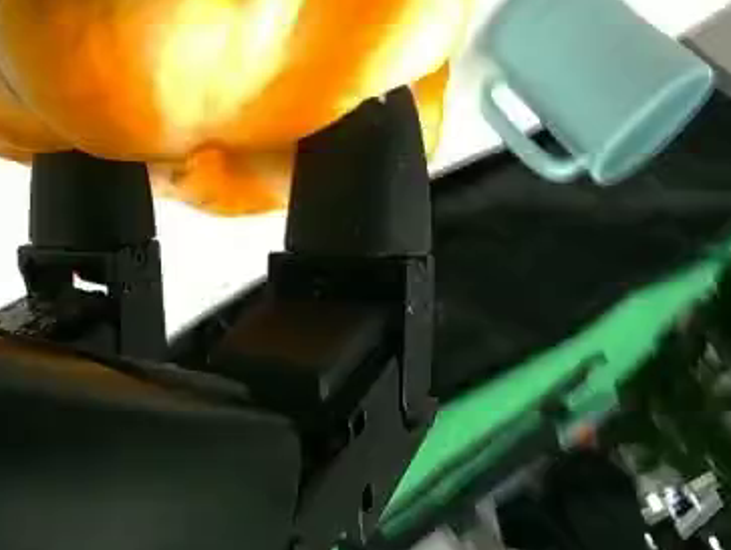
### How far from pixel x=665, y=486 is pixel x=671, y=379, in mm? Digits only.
563

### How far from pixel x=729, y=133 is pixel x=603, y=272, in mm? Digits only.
251

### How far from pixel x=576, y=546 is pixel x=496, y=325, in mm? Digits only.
2336

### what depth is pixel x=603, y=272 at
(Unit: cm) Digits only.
86.5

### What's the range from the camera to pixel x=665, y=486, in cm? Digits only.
409.9

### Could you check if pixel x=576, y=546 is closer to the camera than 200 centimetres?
Nope

